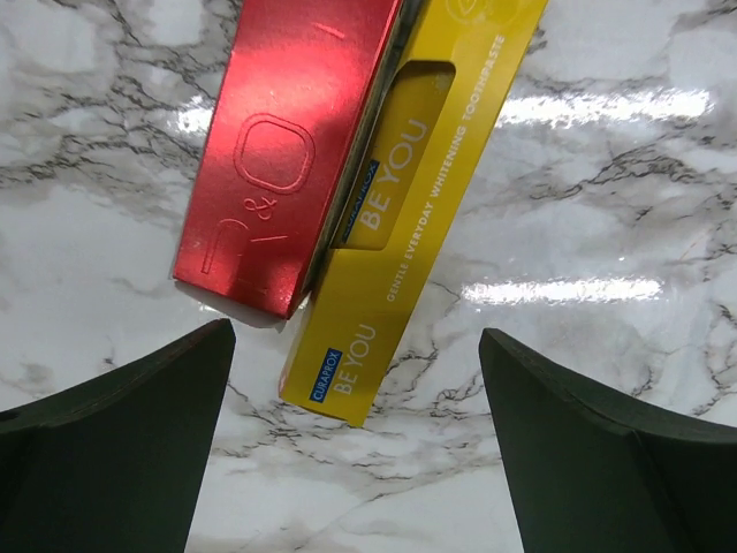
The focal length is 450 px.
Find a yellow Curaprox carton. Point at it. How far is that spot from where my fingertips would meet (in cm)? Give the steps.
Where the fingertips would meet: at (352, 339), depth ~ 14.9 cm
Yellow Curaprox carton: at (466, 46), depth ~ 13.1 cm
Forward = object depth - fingertip depth = 13.1 - 14.9 = -1.8 cm
Right of the fingertips ~ 3.4 cm
Down from the fingertips ~ -8.7 cm
Straight-line distance = sqrt(forward**2 + right**2 + down**2) = sqrt((-1.8)**2 + 3.4**2 + (-8.7)**2) = 9.5 cm
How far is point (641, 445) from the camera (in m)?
0.062
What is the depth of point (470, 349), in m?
0.203
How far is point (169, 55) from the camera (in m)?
0.166
